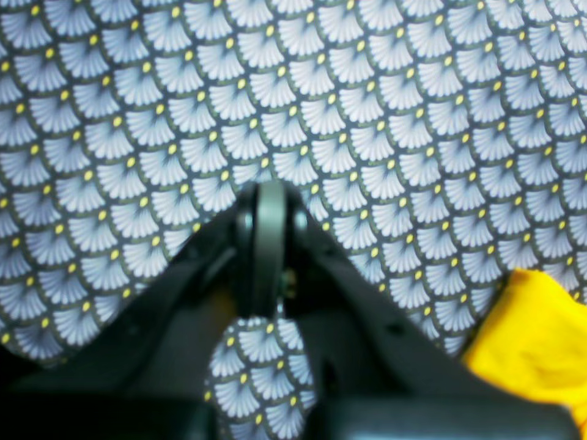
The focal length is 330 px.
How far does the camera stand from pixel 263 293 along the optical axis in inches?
3.91

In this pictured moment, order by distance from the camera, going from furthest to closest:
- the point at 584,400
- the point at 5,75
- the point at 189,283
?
the point at 584,400 → the point at 5,75 → the point at 189,283

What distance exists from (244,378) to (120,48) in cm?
24.1

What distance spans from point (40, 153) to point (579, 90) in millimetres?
390

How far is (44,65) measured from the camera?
20.5cm

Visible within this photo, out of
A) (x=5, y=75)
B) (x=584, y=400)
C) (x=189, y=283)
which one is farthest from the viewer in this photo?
(x=584, y=400)

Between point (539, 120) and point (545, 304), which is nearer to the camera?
point (545, 304)

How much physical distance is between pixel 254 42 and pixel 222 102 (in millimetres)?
47

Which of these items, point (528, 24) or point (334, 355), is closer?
point (334, 355)

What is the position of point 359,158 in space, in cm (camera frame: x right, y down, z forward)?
(4.6, -4.3, 24.0)

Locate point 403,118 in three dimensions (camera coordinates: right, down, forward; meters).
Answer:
(0.077, -0.072, 0.245)

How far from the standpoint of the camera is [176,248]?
221 mm

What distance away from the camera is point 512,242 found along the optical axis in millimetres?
260

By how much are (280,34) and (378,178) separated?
121mm

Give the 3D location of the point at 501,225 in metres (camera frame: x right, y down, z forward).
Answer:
(0.151, 0.004, 0.259)

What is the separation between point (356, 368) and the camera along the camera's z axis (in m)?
0.07

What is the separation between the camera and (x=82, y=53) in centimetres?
20.9

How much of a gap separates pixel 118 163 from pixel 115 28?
0.296 feet

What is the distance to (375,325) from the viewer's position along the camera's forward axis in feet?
0.21

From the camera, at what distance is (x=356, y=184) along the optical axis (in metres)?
0.24

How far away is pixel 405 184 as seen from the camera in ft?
0.80

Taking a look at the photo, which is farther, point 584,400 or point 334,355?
point 584,400

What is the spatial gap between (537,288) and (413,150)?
12.1 centimetres
